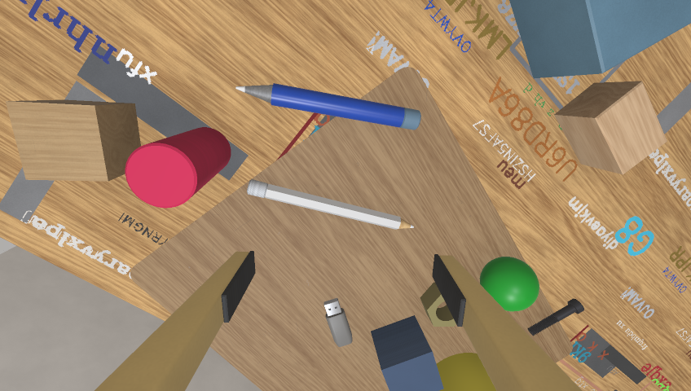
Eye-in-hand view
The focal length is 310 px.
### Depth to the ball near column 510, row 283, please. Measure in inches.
approx. 9.2 in

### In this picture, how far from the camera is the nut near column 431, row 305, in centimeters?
approx. 25.7 cm

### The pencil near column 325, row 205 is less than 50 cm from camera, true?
yes

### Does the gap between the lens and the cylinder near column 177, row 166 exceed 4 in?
yes

